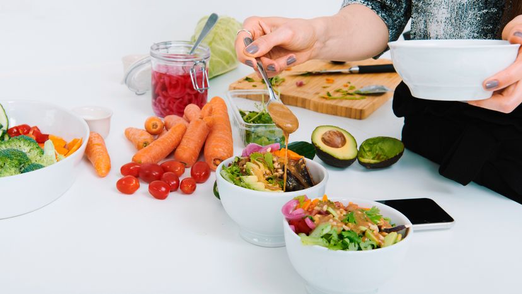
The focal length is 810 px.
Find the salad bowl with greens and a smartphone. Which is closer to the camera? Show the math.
Salad bowl with greens: at (262, 195), depth ≈ 91.0 cm
Smartphone: at (422, 213), depth ≈ 100.7 cm
Compare the depths: 91.0 < 100.7
Closer to the camera: salad bowl with greens
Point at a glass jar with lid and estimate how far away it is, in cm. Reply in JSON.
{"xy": [172, 76], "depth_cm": 134.9}
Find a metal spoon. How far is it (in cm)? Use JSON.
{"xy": [282, 110], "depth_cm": 105.5}
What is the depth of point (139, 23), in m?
1.905
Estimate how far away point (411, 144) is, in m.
1.221
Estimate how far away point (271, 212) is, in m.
0.920
